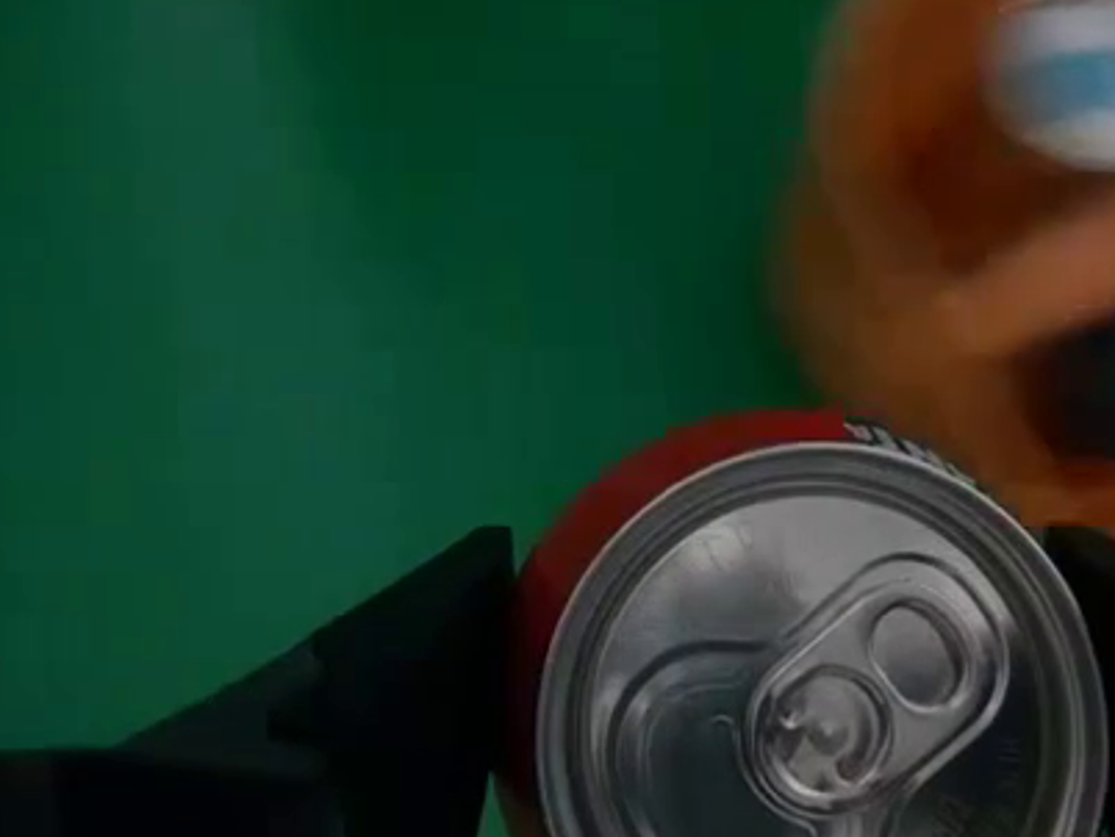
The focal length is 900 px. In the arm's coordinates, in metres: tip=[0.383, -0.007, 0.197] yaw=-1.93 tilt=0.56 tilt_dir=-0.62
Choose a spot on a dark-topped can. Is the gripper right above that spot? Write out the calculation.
Dark-topped can: at (811, 694)
Where the gripper would land: (763, 560)
Error right in the picture ≈ -0.002 m
Error up in the picture ≈ -0.012 m
Picture right, in the arm's axes = (cos(yaw), sin(yaw)) = (cos(-1.93), sin(-1.93)) = (-0.352, -0.936)
Picture up, in the arm's axes = (-sin(yaw), cos(yaw)) = (0.936, -0.352)
Move = error right × picture right + error up × picture up = -0.002 × (-0.352, -0.936) + (-0.012) × (0.936, -0.352) = (-0.011, 0.006) m
Target = tip + move = (0.383, -0.007) + (-0.011, 0.006) = (0.372, -0.001) m
Length of the move = √((-0.011)² + 0.006²) = 0.013 m
Lined up (within 0.02 m)? 0.013 < 0.02, so yes
